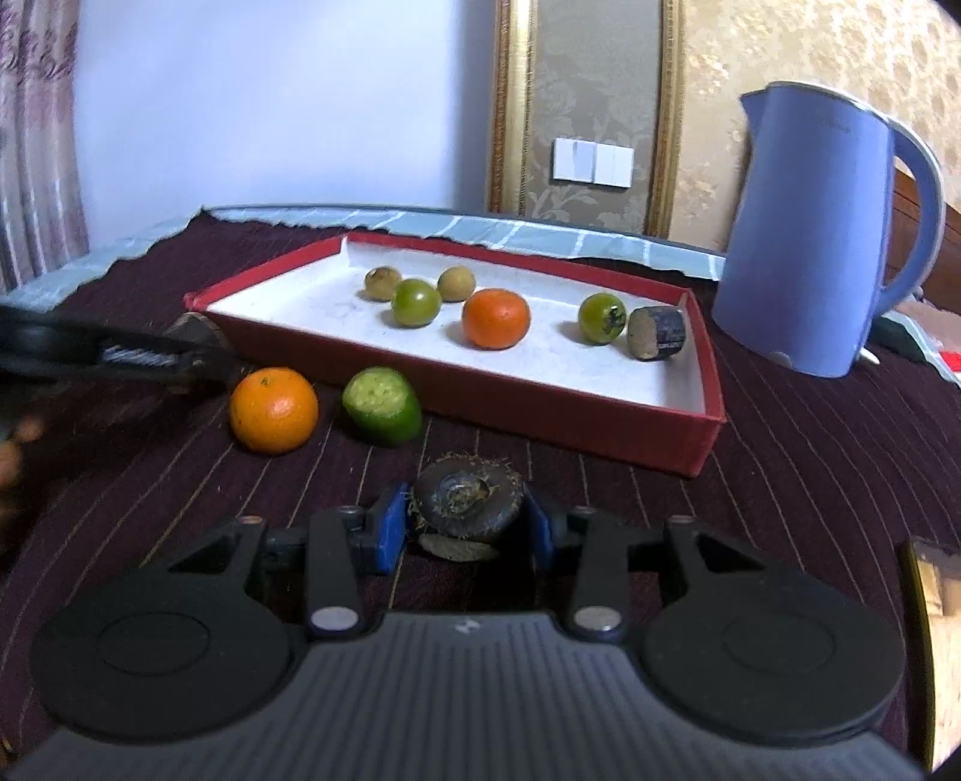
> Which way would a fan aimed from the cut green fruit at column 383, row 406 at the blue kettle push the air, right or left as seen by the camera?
right
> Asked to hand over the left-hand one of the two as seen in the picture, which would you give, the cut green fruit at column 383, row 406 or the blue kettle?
the cut green fruit
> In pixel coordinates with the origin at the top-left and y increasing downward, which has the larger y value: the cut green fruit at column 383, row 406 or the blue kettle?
the cut green fruit
